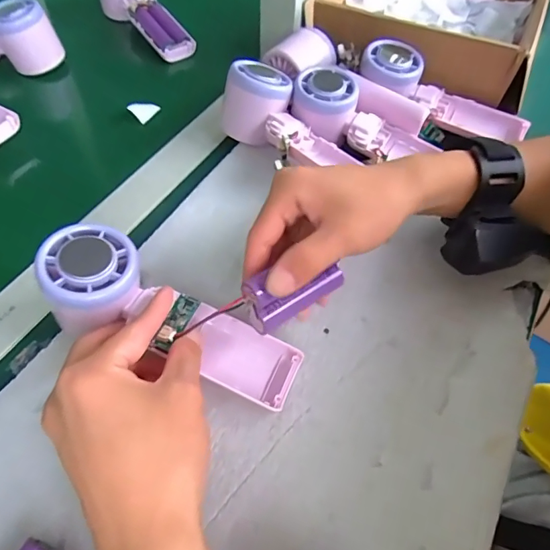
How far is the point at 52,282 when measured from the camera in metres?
0.250

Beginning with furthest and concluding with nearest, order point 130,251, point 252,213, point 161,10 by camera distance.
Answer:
1. point 161,10
2. point 252,213
3. point 130,251

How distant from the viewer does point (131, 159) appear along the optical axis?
44.4 centimetres

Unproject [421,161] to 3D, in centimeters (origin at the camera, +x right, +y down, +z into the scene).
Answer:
(9.5, -7.3, 29.1)

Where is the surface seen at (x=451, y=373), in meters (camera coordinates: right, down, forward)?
(0.113, 0.063, 0.288)

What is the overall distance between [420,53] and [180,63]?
0.843 feet

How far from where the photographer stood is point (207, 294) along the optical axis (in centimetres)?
32.3

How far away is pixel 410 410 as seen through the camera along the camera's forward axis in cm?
27.7

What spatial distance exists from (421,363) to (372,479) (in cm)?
8.0

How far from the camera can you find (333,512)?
0.801 ft

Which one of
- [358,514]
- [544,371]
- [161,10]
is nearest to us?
[358,514]

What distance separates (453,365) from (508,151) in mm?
148

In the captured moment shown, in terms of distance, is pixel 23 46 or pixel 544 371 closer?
pixel 23 46

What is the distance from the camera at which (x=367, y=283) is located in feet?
1.072

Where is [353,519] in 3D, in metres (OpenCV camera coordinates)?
(0.042, 0.132, 0.243)

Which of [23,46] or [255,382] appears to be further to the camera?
[23,46]

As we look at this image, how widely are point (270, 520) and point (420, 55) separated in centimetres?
39.7

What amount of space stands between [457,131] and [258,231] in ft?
0.834

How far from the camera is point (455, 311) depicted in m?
0.317

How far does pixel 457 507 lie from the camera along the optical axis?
245 millimetres

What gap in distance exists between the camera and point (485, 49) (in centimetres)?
40.0

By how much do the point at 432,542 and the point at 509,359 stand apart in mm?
125

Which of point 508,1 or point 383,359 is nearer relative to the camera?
point 383,359
